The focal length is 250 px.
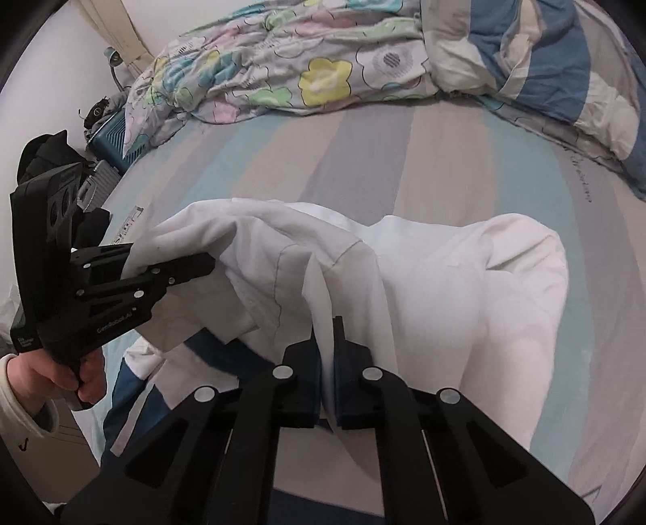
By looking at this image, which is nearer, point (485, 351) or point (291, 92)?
point (485, 351)

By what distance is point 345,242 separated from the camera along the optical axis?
12.9 centimetres

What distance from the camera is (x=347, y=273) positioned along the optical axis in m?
0.13

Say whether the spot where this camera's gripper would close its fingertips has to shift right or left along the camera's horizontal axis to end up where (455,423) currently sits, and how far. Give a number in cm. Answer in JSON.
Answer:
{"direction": "right", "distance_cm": 3.5}

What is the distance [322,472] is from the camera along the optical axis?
0.17 metres

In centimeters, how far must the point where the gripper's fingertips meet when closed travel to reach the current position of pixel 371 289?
3.2

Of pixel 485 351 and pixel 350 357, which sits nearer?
pixel 350 357

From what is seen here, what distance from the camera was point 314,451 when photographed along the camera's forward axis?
0.18 metres

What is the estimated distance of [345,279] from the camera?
12.7 centimetres

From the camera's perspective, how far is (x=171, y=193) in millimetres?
522

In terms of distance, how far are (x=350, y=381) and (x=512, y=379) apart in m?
0.13

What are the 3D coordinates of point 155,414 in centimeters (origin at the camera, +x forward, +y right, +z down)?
(22.9, -23.4, 20.3)

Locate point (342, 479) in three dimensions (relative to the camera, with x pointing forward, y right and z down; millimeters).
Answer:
(164, 12, 195)

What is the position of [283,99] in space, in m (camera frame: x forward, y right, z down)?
(0.481, -0.106, -0.381)

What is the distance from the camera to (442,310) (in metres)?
0.16

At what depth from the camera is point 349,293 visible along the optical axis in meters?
0.13

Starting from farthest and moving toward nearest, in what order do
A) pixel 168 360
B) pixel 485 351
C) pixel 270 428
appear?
pixel 168 360
pixel 485 351
pixel 270 428

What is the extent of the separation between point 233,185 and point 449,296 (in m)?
0.43

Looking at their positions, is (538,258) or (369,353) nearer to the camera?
(369,353)

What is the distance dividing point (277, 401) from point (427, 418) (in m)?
0.05

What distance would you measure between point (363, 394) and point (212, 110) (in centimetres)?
83.5

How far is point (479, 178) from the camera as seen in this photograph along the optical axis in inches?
12.11

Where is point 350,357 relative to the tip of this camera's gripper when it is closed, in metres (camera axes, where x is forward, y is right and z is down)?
(-0.040, 0.007, -0.002)

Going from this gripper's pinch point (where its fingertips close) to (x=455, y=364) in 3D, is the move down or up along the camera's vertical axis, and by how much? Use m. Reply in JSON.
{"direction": "down", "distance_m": 0.031}

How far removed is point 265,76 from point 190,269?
0.55m

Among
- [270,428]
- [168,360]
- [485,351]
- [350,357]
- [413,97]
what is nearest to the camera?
[270,428]

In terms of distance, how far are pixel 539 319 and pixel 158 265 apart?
268mm
